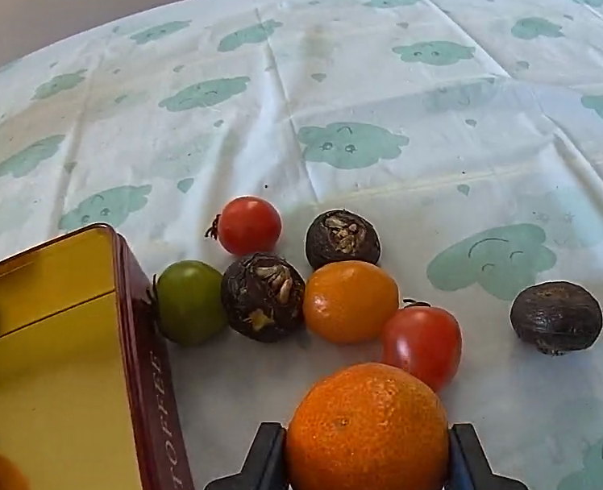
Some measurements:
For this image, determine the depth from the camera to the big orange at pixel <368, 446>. Somewhere near 9.4 cm.
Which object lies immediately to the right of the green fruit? A dark, round object with a rough, pale-marked top lies immediately to the right of the green fruit.
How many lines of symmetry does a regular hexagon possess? A regular hexagon possesses six lines of symmetry.
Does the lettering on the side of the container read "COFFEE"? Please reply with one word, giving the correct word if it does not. Toffee
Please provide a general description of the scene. Several small round items in red, green, orange and dark brown rest on a white cloth with a pale green pattern. A container with a yellowish interior stands at the left, and a larger orange fruit is at the bottom between the dark jaws of a gripper.
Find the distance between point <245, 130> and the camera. Roughly 33.0 cm from the viewpoint.
